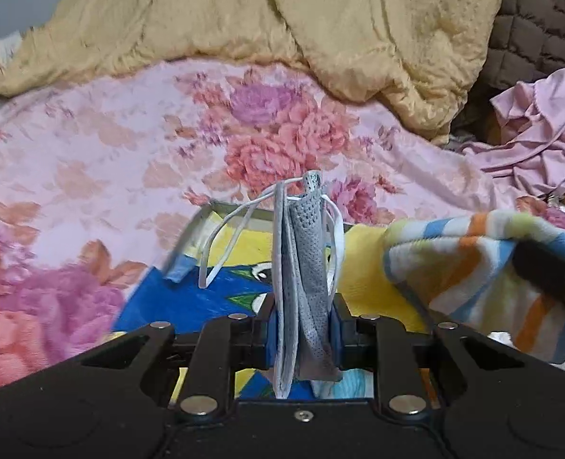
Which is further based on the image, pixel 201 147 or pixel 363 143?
pixel 363 143

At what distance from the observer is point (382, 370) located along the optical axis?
73 mm

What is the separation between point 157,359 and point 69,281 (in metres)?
0.240

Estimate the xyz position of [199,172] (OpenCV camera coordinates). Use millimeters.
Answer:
(-117, -78, 485)

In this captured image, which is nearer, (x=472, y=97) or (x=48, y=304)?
(x=48, y=304)

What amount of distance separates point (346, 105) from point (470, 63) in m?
0.303

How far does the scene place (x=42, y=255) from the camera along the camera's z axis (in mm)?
274

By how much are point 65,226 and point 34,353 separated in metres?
0.158

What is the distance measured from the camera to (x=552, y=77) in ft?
1.726

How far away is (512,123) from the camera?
1.942ft

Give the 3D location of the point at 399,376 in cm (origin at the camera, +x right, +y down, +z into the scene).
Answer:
(2.5, 3.2, 7.0)

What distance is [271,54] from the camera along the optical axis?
67.4 centimetres

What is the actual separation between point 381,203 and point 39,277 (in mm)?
431

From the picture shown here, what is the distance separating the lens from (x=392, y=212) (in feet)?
1.575

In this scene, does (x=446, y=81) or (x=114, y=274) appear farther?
(x=446, y=81)

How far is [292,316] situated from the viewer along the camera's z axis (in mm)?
127

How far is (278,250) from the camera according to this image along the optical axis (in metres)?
0.131

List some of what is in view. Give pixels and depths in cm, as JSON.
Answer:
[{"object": "flat picture sheet", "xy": [186, 298], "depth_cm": 30.8}, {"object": "face masks", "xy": [305, 270], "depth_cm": 13.1}, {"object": "floral bedspread", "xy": [76, 156], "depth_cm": 41.4}]
